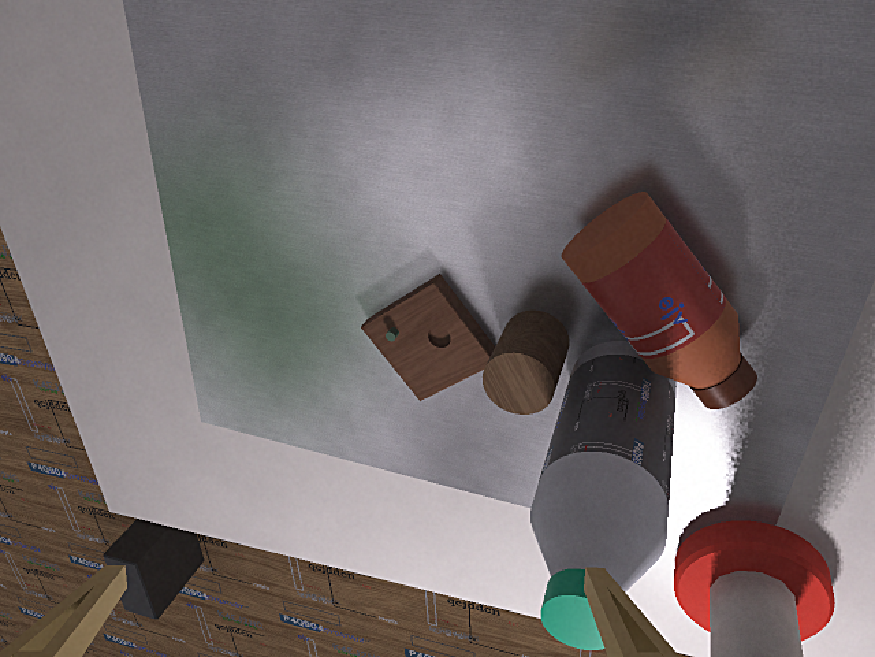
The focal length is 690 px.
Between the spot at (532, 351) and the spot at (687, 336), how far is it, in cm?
7.7
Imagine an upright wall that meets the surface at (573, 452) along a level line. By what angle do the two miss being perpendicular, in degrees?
90
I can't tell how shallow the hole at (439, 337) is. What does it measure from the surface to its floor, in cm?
0.4
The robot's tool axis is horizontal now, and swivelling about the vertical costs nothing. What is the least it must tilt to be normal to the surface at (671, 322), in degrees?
77
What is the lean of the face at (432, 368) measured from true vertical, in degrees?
90
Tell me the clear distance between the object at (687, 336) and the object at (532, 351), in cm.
3.6
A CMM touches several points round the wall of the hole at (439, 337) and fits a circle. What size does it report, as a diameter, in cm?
1.4
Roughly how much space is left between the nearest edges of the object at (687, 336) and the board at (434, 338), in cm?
7.9
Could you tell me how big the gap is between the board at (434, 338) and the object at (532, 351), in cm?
0.6
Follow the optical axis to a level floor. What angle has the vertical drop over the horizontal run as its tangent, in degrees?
55
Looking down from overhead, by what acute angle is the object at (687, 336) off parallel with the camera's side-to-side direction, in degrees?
47
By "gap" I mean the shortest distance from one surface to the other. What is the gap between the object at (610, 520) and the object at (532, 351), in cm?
0.7
